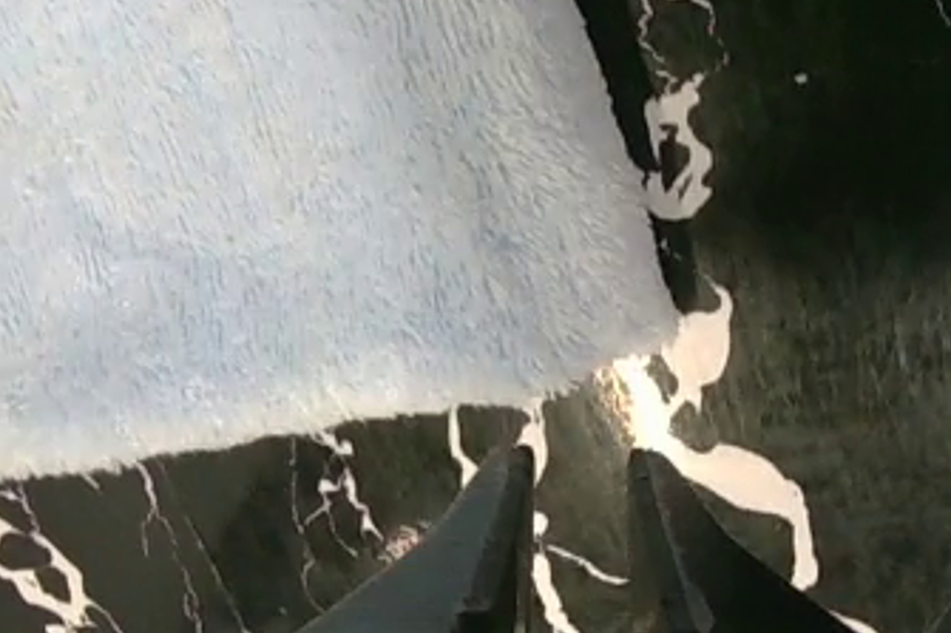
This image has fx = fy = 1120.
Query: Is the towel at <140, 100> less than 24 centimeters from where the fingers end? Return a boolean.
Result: true
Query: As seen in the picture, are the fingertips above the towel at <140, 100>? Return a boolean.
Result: false
